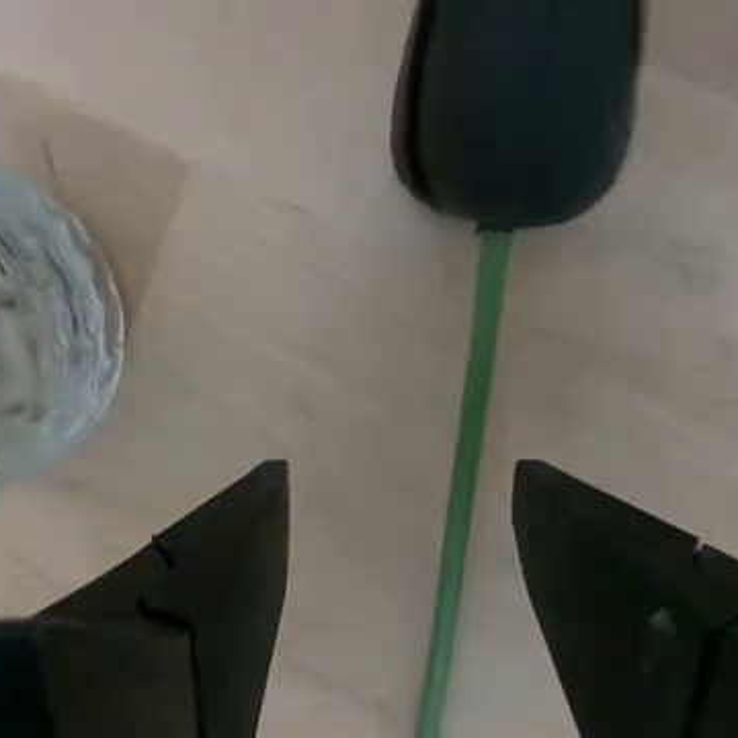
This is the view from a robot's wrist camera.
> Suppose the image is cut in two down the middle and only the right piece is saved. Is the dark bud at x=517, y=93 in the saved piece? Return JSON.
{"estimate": "yes"}
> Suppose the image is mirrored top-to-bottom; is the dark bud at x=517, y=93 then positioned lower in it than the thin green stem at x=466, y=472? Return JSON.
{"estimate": "yes"}
